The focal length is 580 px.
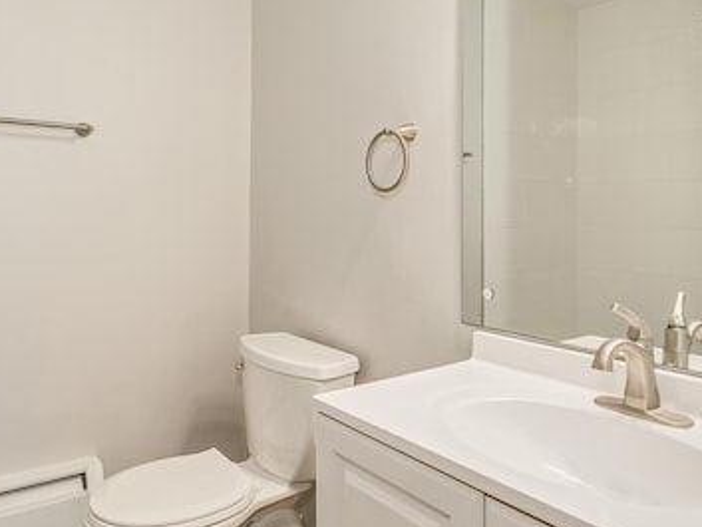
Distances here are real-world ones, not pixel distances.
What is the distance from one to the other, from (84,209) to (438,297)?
1143 mm

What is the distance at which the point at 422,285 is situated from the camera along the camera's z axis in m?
1.54

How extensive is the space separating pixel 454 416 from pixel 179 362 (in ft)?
4.06

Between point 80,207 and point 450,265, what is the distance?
1.17 metres

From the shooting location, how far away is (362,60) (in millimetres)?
1655

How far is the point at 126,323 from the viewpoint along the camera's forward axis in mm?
1900

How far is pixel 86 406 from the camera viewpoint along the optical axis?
1.83 meters

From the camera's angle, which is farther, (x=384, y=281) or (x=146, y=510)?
(x=384, y=281)

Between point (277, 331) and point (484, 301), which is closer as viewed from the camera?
point (484, 301)

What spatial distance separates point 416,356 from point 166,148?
1.11m

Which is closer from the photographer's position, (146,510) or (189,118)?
(146,510)

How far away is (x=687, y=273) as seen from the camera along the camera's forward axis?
1127 mm

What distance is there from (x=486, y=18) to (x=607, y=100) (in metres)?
0.36

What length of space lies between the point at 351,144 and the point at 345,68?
9.1 inches

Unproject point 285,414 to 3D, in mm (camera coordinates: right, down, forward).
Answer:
(-191, 421, 1645)

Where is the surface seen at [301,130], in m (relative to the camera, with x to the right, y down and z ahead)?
(-0.17, -0.45, 1.90)

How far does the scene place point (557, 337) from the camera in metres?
1.30

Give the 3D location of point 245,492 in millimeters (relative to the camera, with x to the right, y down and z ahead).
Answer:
(-272, 573, 1476)

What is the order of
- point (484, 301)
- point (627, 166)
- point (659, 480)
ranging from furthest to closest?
point (484, 301)
point (627, 166)
point (659, 480)

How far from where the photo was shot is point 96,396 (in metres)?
1.85

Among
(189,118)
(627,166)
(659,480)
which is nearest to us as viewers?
(659,480)

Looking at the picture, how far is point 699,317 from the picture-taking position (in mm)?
1116

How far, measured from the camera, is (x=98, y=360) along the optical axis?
185 centimetres
